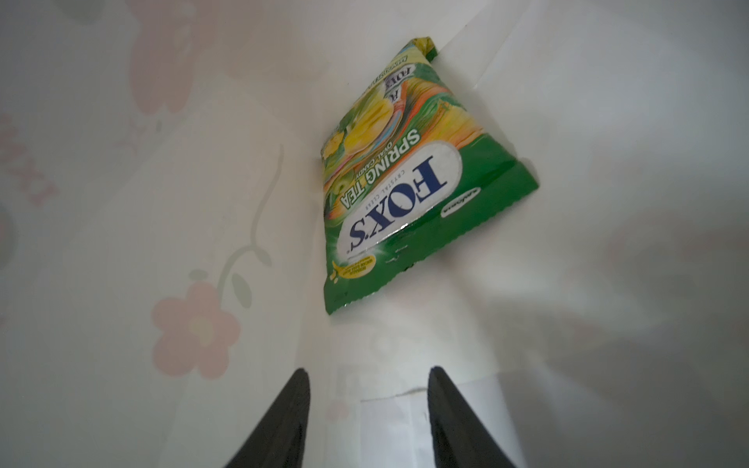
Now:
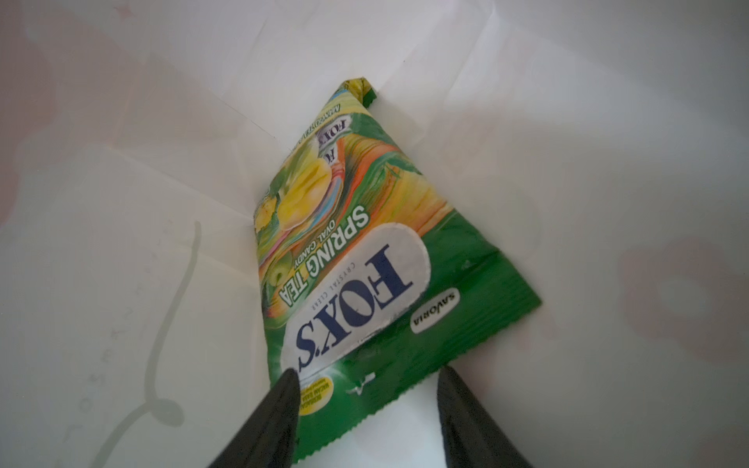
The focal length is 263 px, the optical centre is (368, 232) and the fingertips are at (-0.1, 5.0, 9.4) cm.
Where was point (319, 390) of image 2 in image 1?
[365, 263]
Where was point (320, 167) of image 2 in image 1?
[384, 105]
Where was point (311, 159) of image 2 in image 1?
[377, 100]
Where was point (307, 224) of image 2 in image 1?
[368, 149]
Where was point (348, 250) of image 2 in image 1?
[400, 162]
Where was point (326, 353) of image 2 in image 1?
[373, 236]
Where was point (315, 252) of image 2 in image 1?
[373, 166]
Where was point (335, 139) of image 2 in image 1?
[400, 83]
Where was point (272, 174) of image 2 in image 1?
[342, 114]
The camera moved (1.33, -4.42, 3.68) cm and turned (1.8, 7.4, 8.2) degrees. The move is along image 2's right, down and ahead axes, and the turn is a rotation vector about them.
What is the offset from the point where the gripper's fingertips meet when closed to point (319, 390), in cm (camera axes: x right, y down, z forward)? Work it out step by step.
Same point in image 1: (365, 263)
Lens distortion: small
With the camera's turn undone = (365, 263) rotated by (-1.8, -7.4, -8.2) degrees = (336, 274)
Parallax in y = 274 - 390 = -116 px
Pixels from centre = 274 - 232 = 42 px
Depth = (focal length × move down - pixels from centre × move ahead) / parallax = (263 × (-4.42) - 42 × 3.68) / (-116) = (-1162.46 - 154.56) / (-116) = -1317.02 / (-116) = 11.4 cm
Right of the camera ≈ -2.1 cm
Down from the camera ≈ 6.4 cm
From the fingertips = (right, down, depth) - fingertips = (-2.1, 6.4, 11.4) - (-0.1, 5.0, 9.4) = (-2.0, 1.4, 2.0) cm
Between the fingers? no
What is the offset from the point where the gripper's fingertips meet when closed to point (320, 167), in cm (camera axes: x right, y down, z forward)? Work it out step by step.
Same point in image 1: (384, 105)
Lens distortion: small, but non-square pixels can throw off triangulation
Depth by eye ≈ 14.8 cm
Right of the camera ≈ -2.7 cm
Down from the camera ≈ -3.4 cm
From the fingertips = (right, down, depth) - fingertips = (-2.7, -3.4, 14.8) - (-0.1, 5.0, 9.4) = (-2.6, -8.4, 5.4) cm
Between the fingers? no
